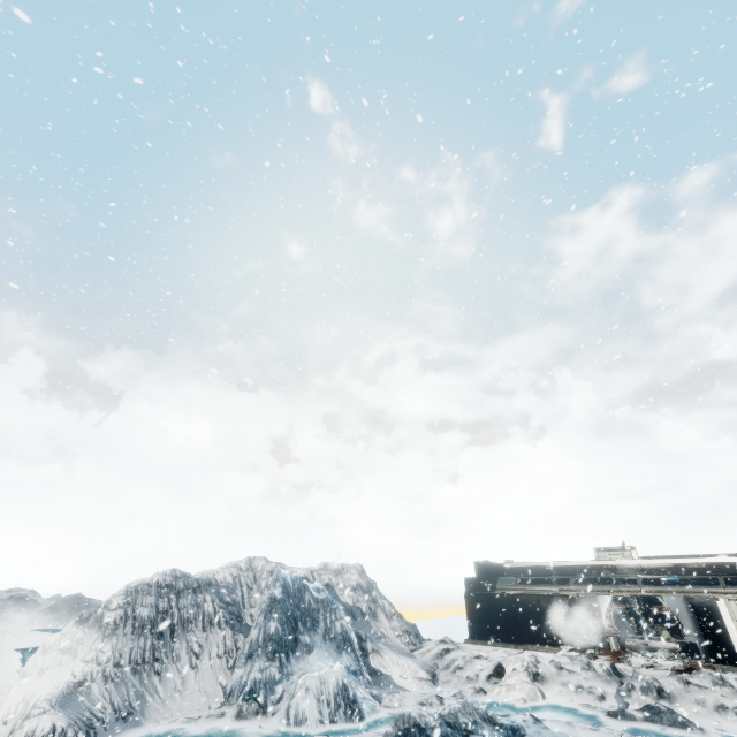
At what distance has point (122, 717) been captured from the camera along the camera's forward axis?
1341cm

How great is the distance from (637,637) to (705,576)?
9085 mm

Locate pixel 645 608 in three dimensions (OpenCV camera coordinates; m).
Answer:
(18.60, 16.13, 24.75)

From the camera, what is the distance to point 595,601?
21000mm

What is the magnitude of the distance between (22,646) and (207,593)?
21968 millimetres

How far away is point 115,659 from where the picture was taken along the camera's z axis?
605 inches

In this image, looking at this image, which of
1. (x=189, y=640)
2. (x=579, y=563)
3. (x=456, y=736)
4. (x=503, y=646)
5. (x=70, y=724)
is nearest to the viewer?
(x=456, y=736)

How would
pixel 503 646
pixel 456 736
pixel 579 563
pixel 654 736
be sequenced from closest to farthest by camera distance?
1. pixel 456 736
2. pixel 654 736
3. pixel 503 646
4. pixel 579 563

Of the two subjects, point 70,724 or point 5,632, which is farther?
point 5,632

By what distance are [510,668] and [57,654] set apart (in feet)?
67.8

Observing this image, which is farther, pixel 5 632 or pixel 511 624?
pixel 5 632

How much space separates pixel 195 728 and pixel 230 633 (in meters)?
5.78

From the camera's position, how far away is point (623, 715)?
14047 millimetres

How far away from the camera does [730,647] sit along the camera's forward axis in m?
17.4

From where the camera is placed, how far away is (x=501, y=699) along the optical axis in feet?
54.0

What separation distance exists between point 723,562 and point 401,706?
1927cm

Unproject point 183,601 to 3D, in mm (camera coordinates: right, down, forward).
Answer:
(-9686, 12221, 19312)

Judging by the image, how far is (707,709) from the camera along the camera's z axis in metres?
14.1

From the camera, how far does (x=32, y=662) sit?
15.6 metres

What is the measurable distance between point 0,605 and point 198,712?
2790 inches

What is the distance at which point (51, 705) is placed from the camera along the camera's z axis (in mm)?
12508

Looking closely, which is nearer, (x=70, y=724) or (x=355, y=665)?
(x=70, y=724)

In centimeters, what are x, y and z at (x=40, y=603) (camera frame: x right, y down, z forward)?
(-5465, 3928, 6147)
